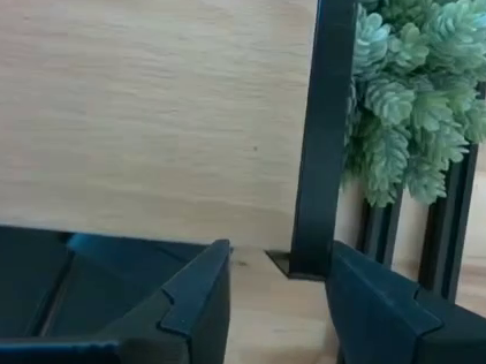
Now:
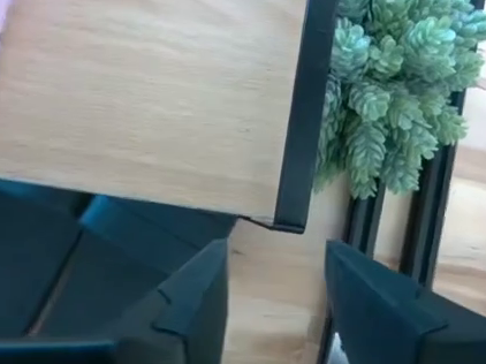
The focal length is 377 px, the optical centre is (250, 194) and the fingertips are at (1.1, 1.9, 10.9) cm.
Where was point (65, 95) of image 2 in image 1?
[29, 116]
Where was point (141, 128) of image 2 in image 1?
[125, 151]
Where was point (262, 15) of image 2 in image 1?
[260, 6]
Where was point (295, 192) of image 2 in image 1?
[315, 217]
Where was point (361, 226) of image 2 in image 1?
[377, 234]
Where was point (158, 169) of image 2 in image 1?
[151, 200]
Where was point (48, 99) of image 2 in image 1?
[10, 123]
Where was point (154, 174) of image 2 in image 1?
[147, 206]
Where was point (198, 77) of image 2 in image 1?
[190, 86]
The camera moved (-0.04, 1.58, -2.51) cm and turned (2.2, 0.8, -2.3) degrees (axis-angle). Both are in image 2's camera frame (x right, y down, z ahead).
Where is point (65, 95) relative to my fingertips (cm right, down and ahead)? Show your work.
Same point in image 1: (29, 116)
Lens distortion: small
Corrected for the turn = (29, 116) rotated by (-2.2, -0.8, 2.3) degrees = (27, 122)
Parallax in x = 27 - 65 = -38 px
Pixels from centre = 27 - 250 = -223 px
Depth = (focal length · move right - pixels from centre · move ahead) / parallax = (377 · (-0.04) - (-223) · (-2.51)) / (-38) = (-15.08 - 559.73) / (-38) = -574.81 / (-38) = 15.1 cm
Right of the camera = (x - centre x) · depth / focal length = (65 - 250) · 15.1 / 377 = -7.4 cm
Down from the camera = (y - centre y) · depth / focal length = (95 - 194) · 15.1 / 377 = -4.0 cm
Offset = (right, down, depth) - fingertips = (-7.4, -4.0, 15.1) - (1.1, 1.9, 10.9) = (-8.5, -5.9, 4.2) cm
Between the fingers? no
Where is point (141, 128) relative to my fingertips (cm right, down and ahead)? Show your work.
Same point in image 1: (125, 151)
Lens distortion: small
Corrected for the turn = (125, 151) rotated by (-2.2, -0.8, 2.3) degrees = (121, 160)
Parallax in y = 160 - 128 = 32 px
Pixels from centre = 160 - 194 = -34 px
Depth = (focal length · move down - pixels from centre · move ahead) / parallax = (377 · 1.58 - (-34) · (-2.51)) / 32 = (595.66 - 85.34) / 32 = 510.32 / 32 = 15.9 cm
Right of the camera = (x - centre x) · depth / focal length = (141 - 250) · 15.9 / 377 = -4.6 cm
Down from the camera = (y - centre y) · depth / focal length = (128 - 194) · 15.9 / 377 = -2.8 cm
Offset = (right, down, depth) - fingertips = (-4.6, -2.8, 15.9) - (1.1, 1.9, 10.9) = (-5.7, -4.7, 5.0) cm
Between the fingers? no
